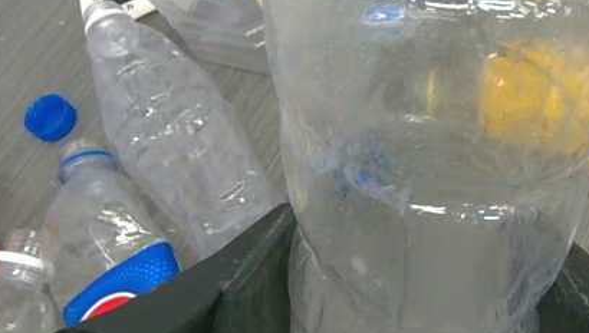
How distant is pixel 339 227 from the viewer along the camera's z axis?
3.53 inches

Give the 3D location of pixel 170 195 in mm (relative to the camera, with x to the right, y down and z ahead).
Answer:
(-61, 15, 336)

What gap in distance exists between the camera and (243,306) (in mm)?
101

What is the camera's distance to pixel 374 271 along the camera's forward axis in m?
0.089

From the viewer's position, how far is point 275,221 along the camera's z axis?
136 millimetres

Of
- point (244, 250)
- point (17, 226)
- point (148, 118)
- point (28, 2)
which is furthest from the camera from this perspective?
point (28, 2)

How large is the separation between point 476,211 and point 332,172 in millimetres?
20

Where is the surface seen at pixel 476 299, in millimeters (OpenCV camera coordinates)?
(26, 19, 87)

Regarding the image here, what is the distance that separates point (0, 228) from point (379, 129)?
40.8 cm

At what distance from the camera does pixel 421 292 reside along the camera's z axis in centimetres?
8.6

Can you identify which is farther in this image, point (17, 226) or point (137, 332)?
point (17, 226)

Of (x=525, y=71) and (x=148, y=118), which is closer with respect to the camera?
(x=525, y=71)

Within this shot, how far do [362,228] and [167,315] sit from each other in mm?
28

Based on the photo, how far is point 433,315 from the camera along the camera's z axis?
88 mm

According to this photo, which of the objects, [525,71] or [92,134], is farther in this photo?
[92,134]

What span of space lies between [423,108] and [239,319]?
45 millimetres

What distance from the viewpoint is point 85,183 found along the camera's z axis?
36.2cm

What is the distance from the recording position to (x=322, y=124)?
0.277 ft

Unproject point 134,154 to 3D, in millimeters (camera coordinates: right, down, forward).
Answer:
(-84, -7, 357)

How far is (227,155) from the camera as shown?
1.123ft

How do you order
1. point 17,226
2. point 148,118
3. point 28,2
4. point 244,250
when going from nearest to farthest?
point 244,250
point 148,118
point 17,226
point 28,2
